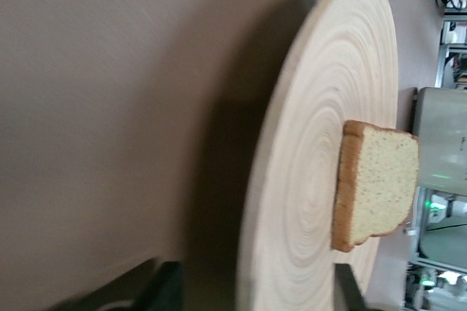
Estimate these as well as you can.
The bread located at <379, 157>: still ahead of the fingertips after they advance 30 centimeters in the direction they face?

nope

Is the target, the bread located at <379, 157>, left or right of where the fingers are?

right

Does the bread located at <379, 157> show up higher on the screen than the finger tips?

yep

